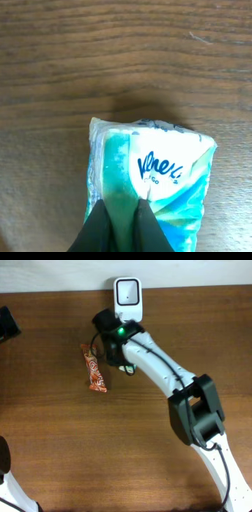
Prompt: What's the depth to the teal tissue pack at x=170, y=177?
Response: 9.3 centimeters

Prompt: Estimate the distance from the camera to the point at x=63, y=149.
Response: 11.2 centimeters

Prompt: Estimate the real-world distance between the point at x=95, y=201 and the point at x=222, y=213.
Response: 6.7 centimeters

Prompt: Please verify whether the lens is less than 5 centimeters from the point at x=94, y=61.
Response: no

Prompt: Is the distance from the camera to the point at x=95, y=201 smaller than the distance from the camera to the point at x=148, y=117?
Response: yes

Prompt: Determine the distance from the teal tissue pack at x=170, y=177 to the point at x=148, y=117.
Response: 3.2 centimeters

